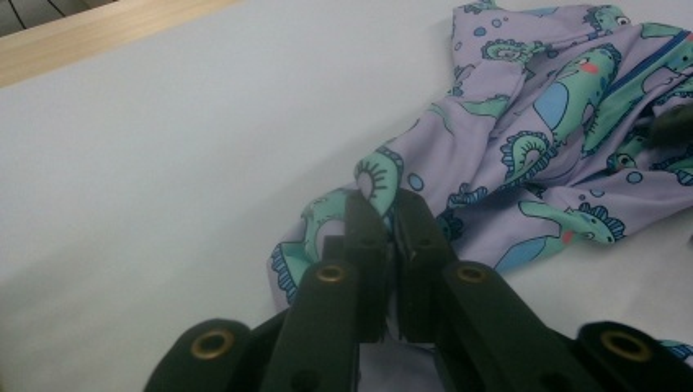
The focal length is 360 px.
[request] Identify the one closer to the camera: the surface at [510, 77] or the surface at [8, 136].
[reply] the surface at [510, 77]
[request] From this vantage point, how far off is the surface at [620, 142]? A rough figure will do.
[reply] 18 cm
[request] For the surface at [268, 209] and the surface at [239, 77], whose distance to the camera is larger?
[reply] the surface at [239, 77]
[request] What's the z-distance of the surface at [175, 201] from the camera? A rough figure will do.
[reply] 19 cm
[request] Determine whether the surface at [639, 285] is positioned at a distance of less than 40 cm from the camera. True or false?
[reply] true
